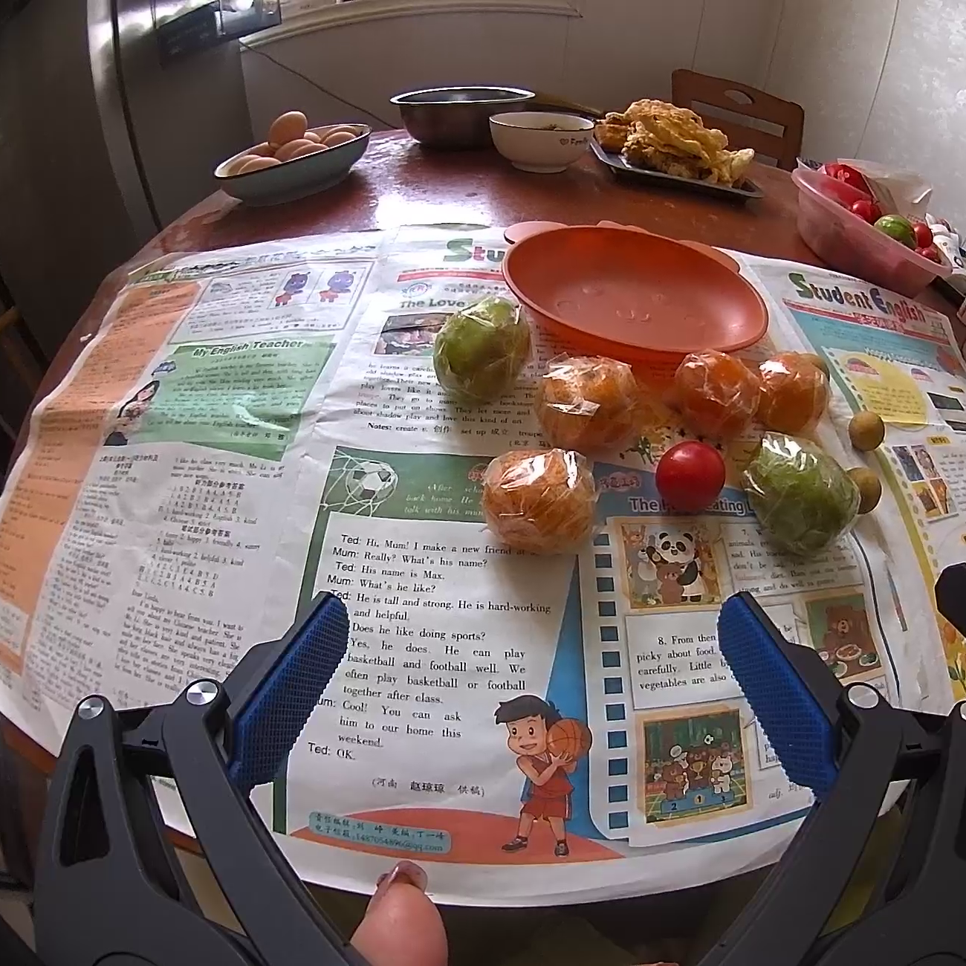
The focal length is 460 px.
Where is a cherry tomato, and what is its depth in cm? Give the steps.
Position in the image: (689, 474)
Edges: (690, 441), (690, 512)
Size in pixels = 512 - 441 = 71 px
True size ≈ 2.9 cm
Distance = focal length · true size / size in pixels = 460 · 2.9 / 71 = 18.8 cm
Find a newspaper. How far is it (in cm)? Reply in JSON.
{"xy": [256, 441], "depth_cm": 19.0}
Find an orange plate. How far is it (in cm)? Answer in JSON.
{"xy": [624, 293], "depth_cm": 27.0}
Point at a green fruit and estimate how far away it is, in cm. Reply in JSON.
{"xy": [888, 226], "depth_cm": 29.8}
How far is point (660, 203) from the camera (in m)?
0.393
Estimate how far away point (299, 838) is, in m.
0.100
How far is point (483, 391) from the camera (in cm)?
19.5
